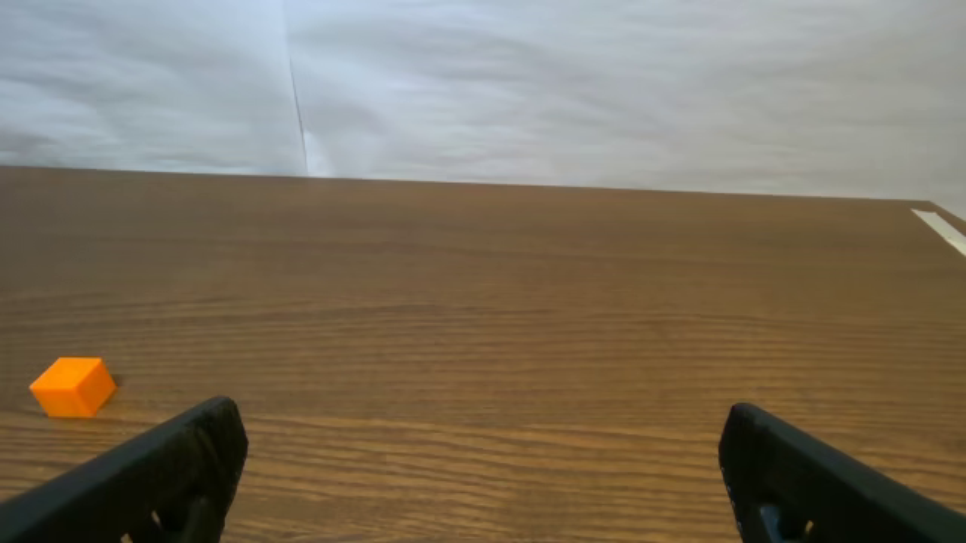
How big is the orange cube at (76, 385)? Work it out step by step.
Real span ≈ 4.3 cm
Edges: (47, 413), (102, 362)
Span in the image = √((102 - 47)² + (413 - 362)²) = 75 px
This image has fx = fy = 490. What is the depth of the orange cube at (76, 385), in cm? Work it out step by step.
Distance from the camera = focal length · real span / span in the image = 490 · 4.3 / 75 = 28.1 cm
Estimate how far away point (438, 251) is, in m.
0.48
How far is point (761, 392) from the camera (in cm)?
34.1
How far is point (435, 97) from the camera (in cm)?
56.8
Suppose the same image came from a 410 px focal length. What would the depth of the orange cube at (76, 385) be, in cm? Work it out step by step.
Distance from the camera = focal length · real span / span in the image = 410 · 4.3 / 75 = 23.5 cm
